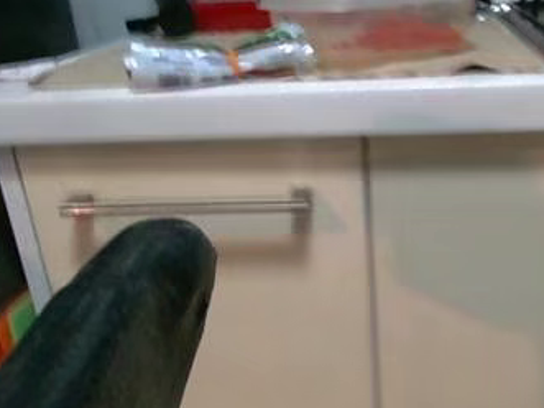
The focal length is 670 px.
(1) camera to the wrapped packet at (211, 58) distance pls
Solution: The distance from the camera to the wrapped packet at (211, 58) is 48.5 cm.
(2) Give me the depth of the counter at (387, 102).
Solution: The depth of the counter at (387, 102) is 45.9 cm.
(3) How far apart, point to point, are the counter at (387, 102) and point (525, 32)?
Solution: The counter at (387, 102) and point (525, 32) sit about 21.4 cm from each other.
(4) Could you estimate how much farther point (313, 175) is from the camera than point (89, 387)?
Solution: The depth of point (313, 175) minus the depth of point (89, 387) comes out to 43.3 cm.
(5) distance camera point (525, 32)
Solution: Point (525, 32) lies at roughly 58.3 cm from the camera.
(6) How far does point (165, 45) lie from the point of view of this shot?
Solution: From the lens, point (165, 45) is about 49.3 cm away.
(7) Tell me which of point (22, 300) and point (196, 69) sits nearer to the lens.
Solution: Of point (22, 300) and point (196, 69), the lower depth value goes to point (196, 69).
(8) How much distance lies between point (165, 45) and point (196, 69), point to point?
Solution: The vector from point (165, 45) to point (196, 69) has a length of 3.1 cm.
